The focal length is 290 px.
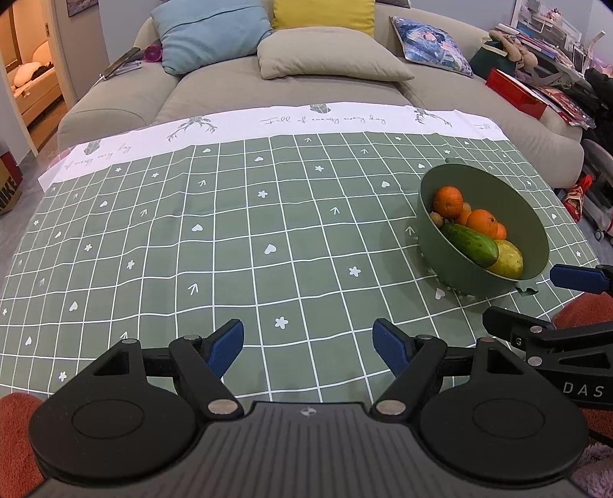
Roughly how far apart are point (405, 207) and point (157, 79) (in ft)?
2.891

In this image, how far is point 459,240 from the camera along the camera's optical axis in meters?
0.270

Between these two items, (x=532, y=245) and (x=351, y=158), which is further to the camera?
(x=351, y=158)

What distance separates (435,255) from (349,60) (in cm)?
67.2

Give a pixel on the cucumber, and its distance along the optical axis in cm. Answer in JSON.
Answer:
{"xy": [469, 239], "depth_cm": 25.1}

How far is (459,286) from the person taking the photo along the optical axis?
0.289 m

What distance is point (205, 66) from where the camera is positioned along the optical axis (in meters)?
0.822

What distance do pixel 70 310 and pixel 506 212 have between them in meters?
0.630

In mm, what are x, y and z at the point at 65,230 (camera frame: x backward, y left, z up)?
(-357, 416, 44)

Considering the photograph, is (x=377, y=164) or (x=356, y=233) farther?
(x=377, y=164)

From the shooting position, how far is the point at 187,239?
351 millimetres

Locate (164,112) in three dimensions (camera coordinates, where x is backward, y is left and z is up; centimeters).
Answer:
(-62.4, 38.4, 38.2)

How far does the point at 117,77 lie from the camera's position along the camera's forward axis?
25.22 inches

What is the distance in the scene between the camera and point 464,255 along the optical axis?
0.258 meters

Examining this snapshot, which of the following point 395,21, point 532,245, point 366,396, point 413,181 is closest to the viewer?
point 366,396

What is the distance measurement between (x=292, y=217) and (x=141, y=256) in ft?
0.690

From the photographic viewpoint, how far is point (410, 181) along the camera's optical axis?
1.444 ft

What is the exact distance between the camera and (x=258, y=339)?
279 mm
